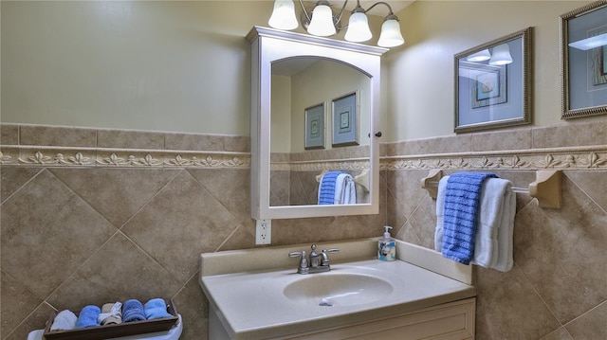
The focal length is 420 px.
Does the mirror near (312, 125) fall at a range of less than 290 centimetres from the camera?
yes
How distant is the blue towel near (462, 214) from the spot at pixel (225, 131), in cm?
Going straight from the spot at pixel (225, 131) to the blue towel near (462, 214) covers 101.9 centimetres.
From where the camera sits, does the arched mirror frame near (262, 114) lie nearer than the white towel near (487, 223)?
no
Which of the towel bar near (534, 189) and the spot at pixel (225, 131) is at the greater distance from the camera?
In terms of distance to the camera, between the towel bar near (534, 189) and the spot at pixel (225, 131) the larger belongs to the spot at pixel (225, 131).
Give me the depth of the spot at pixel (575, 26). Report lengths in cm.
The spot at pixel (575, 26) sits 136.1 centimetres from the camera.
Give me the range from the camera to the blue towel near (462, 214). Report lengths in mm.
From the viewpoint of this photo, the blue towel near (462, 214) is 1570 millimetres away.
